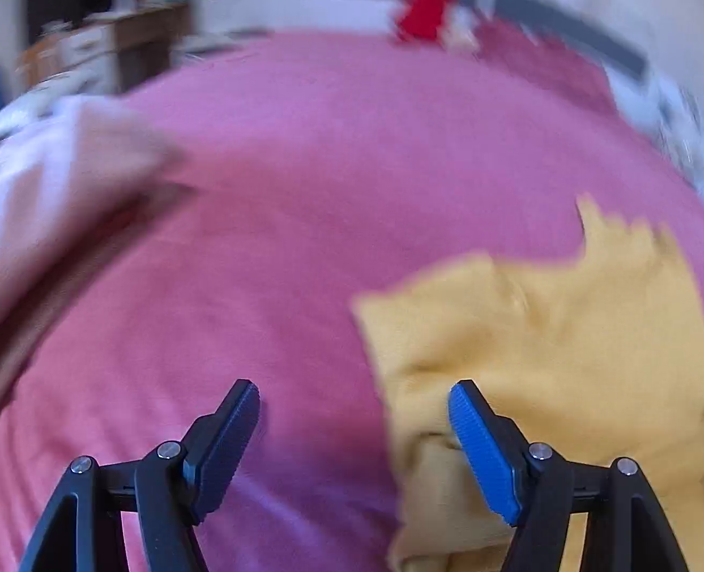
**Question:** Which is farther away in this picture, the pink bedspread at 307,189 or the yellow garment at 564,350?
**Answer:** The pink bedspread is more distant.

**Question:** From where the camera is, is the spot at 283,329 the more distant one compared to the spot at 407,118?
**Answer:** no

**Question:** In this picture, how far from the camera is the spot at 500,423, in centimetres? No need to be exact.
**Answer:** Its depth is about 8 cm.

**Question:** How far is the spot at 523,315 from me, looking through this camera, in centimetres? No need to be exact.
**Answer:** About 18 cm from the camera.

